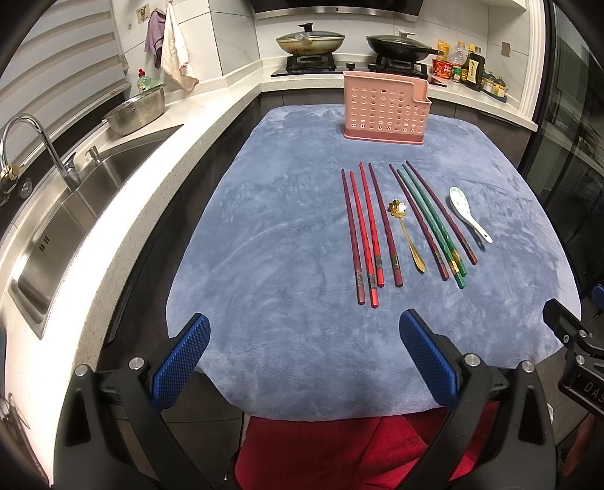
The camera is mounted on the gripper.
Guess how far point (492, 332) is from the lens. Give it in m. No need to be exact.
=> 0.19 m
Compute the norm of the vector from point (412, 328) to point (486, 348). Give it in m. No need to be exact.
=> 0.20 m
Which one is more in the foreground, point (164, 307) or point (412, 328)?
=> Point (412, 328)
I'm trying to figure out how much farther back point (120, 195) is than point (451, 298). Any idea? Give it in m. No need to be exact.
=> 0.08 m
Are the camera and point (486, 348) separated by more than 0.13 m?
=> Yep
